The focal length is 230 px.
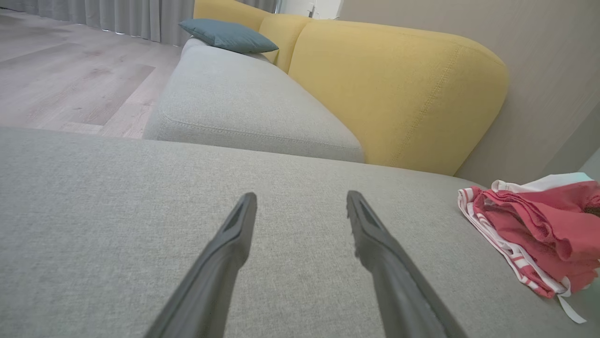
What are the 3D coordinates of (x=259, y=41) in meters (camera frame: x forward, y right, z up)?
(1.468, -0.264, 0.892)

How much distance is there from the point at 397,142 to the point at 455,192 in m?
0.22

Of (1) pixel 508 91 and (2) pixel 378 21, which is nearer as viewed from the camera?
(1) pixel 508 91

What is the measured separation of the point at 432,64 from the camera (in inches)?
21.71

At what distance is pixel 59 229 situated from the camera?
15.8 cm

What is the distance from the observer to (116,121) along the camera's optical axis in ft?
3.27

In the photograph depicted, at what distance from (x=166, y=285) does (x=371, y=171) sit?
0.35 metres

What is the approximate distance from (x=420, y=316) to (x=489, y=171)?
83.1 cm

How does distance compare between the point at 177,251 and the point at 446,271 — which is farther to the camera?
the point at 446,271

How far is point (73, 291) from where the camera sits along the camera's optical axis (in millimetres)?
129

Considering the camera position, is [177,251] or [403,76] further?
[403,76]

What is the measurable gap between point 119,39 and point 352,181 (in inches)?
126.10

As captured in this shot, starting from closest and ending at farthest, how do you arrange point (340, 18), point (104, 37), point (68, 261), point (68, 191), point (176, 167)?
point (68, 261) < point (68, 191) < point (176, 167) < point (340, 18) < point (104, 37)

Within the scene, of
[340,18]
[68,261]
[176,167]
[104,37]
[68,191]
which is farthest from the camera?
[104,37]

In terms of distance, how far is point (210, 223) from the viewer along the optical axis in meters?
0.20

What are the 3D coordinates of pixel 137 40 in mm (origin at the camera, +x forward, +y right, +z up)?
(2558, -1882, 1611)

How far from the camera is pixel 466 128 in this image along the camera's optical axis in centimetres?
62.3

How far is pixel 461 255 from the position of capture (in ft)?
0.87

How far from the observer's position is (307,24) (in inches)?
51.65

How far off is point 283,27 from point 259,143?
1.47 meters

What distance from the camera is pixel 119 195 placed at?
0.20 m

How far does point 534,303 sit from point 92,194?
0.46 m

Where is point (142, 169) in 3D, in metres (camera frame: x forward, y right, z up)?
(0.242, -0.169, 0.011)
